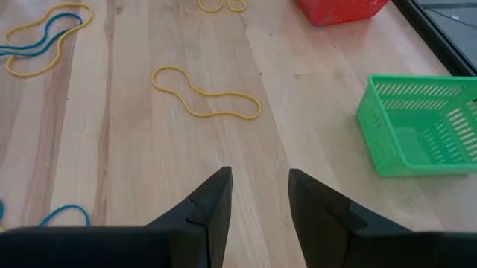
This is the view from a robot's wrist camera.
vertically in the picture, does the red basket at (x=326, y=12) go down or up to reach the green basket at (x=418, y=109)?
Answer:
down
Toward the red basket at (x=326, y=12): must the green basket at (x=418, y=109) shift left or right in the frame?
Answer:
left
